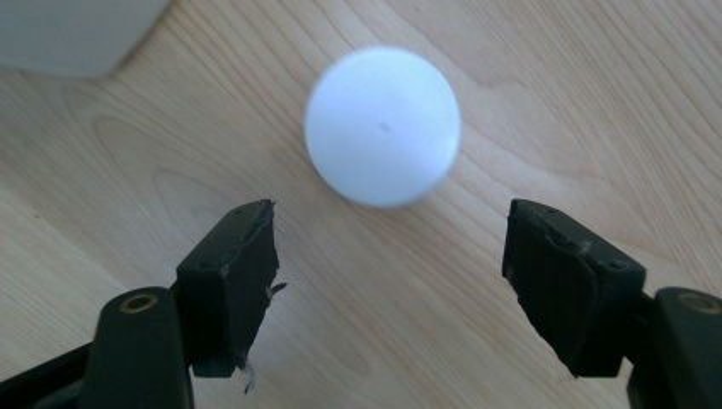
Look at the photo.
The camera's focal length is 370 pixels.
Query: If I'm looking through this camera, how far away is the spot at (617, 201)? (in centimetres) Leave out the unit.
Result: 15.4
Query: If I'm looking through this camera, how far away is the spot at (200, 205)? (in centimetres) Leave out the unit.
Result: 14.8
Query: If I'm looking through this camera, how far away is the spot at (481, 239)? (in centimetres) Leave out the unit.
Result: 15.5
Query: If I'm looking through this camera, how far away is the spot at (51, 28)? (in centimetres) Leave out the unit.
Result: 12.6
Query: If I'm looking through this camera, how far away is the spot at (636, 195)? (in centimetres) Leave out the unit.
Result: 15.4
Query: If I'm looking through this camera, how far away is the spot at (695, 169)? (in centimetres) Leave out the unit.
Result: 15.3
